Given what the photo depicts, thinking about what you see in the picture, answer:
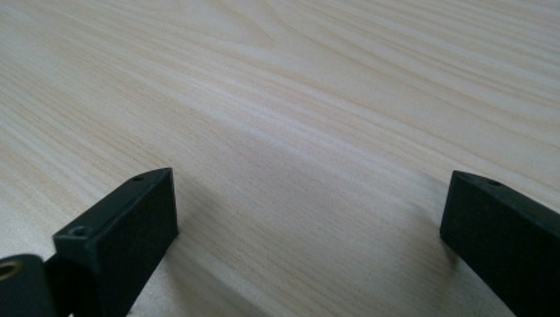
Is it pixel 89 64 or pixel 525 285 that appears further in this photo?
pixel 89 64

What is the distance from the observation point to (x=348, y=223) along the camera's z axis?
101mm

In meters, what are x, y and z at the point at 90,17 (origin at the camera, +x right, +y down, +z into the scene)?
(-0.099, -0.074, 0.149)

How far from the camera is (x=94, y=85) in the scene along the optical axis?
0.432 ft

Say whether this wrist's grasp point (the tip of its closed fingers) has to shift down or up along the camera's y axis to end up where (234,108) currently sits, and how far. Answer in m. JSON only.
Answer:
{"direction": "up", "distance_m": 0.028}

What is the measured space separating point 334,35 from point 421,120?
0.202 feet

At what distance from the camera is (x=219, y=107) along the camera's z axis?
0.125 metres

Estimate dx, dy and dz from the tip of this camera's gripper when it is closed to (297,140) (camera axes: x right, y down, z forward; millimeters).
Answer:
(-1, -14, 5)

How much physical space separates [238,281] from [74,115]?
101 mm

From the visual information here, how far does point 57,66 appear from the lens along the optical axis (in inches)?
5.38

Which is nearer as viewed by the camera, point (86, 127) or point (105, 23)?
point (86, 127)

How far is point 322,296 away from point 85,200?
0.301 ft

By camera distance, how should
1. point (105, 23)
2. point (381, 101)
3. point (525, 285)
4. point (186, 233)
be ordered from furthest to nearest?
point (105, 23) > point (381, 101) > point (186, 233) > point (525, 285)

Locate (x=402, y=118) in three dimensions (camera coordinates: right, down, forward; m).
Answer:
(0.052, -0.017, 0.122)

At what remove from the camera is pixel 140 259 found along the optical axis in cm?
6.7

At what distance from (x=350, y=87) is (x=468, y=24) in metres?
0.079

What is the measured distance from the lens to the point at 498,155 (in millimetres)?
114

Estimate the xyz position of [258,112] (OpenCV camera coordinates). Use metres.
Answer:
(-0.009, -0.019, 0.124)

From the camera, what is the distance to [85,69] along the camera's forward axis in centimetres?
13.6

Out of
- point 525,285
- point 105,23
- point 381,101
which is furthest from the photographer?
point 105,23

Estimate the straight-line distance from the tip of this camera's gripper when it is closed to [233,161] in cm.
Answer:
2.8

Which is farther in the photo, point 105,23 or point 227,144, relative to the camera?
point 105,23

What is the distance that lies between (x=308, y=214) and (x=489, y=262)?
5.3 cm

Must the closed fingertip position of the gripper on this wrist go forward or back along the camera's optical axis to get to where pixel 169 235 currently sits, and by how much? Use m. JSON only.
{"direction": "back", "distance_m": 0.027}

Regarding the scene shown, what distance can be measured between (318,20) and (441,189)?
10.3 cm

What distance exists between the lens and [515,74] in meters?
0.133

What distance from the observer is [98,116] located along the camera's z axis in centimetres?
12.3
